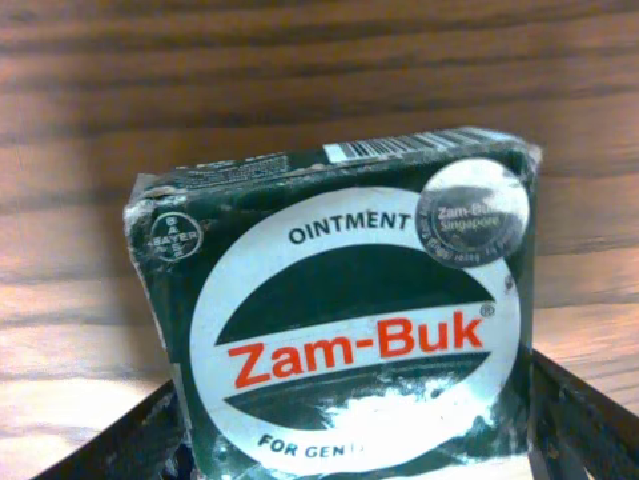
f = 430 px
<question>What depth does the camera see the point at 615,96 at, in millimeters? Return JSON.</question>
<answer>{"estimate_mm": 84}</answer>
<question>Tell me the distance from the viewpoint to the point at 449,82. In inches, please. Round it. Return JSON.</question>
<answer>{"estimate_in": 3}</answer>
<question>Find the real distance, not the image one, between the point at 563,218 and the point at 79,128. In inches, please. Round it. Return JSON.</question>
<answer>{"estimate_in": 4}</answer>
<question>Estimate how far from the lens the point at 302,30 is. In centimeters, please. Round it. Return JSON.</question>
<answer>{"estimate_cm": 8}</answer>
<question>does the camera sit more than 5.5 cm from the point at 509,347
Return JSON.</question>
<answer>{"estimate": true}</answer>
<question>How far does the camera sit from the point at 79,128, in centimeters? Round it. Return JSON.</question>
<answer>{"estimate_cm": 8}</answer>
